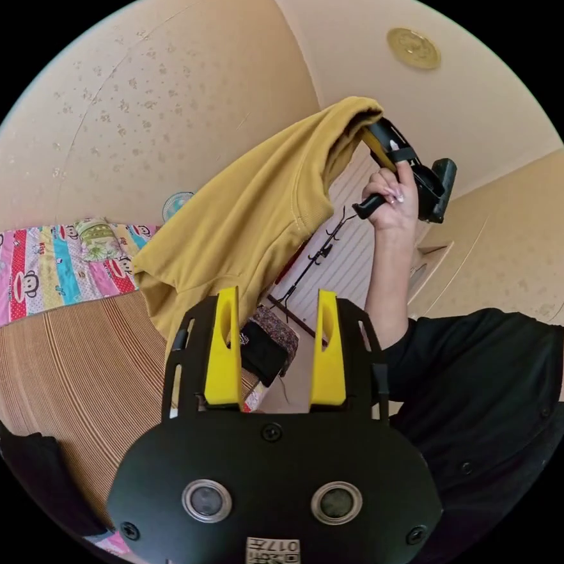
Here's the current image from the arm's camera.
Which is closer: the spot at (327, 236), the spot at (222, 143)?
The nearer one is the spot at (222, 143).

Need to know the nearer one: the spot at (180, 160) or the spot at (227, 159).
The spot at (180, 160), it seems.

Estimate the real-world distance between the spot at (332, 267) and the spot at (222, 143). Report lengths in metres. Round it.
I get 1.9 metres.

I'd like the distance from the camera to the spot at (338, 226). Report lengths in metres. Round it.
2.2 metres.

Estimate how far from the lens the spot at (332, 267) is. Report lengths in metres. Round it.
2.4 metres.

